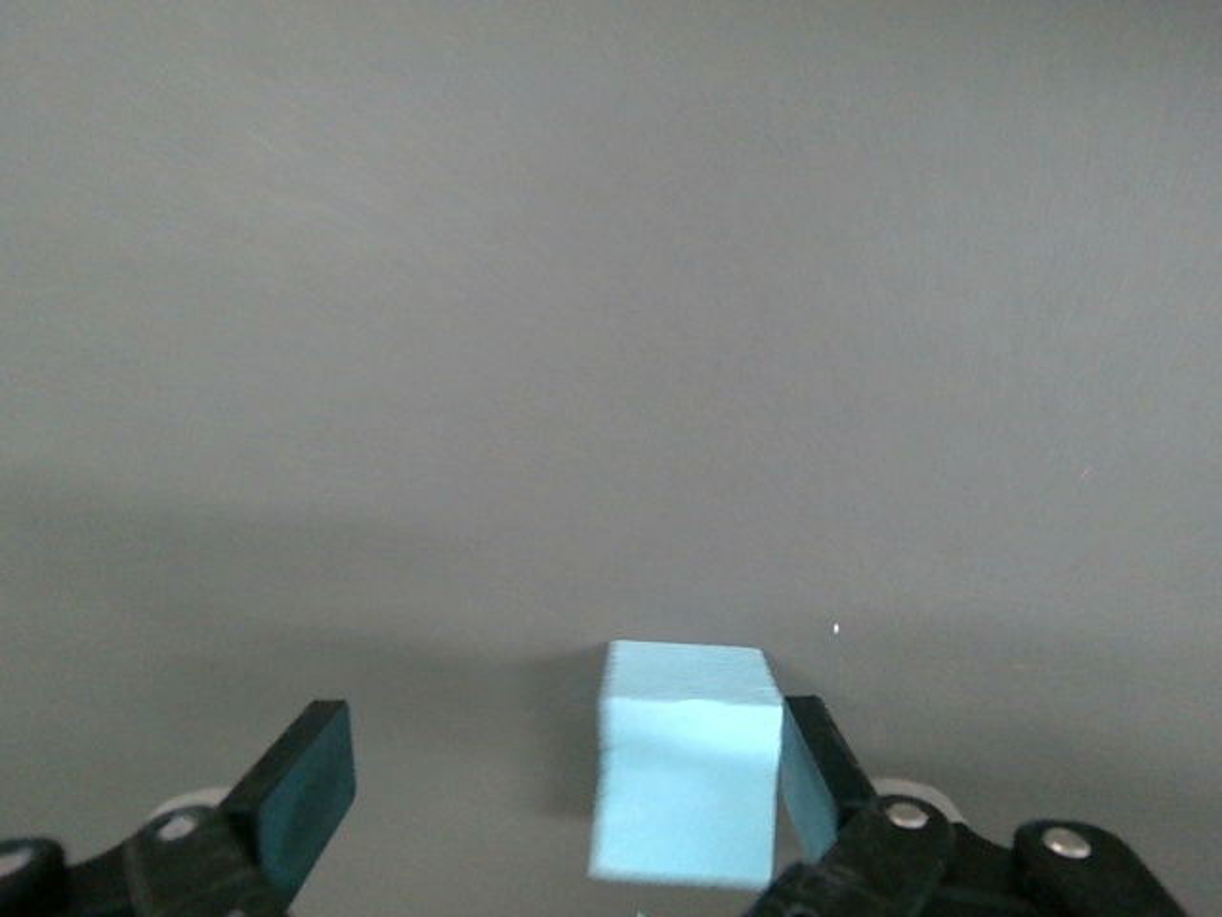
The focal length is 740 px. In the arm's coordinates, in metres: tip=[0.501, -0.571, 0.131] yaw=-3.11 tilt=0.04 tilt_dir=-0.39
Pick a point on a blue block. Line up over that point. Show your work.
Blue block: pixel (688, 765)
Where the gripper would land: (604, 598)
Error right in the image ≈ 0.030 m
Error up in the image ≈ -0.038 m
Image right, in the arm's axes = (cos(yaw), sin(yaw)) = (cos(-3.11), sin(-3.11)) = (-1.000, -0.032)
Image up, in the arm's axes = (-sin(yaw), cos(yaw)) = (0.032, -1.000)
Move = error right * image right + error up * image up = 0.030 * (-1.000, -0.032) + (-0.038) * (0.032, -1.000) = (-0.031, 0.037) m
Target = tip + move = (0.501, -0.571) + (-0.031, 0.037) = (0.470, -0.534) m
Length of the move = sqrt((-0.031)^2 + 0.037^2) = 0.048 m
Lined up before the move (within 0.02 m)? 0.048 >= 0.02, so no
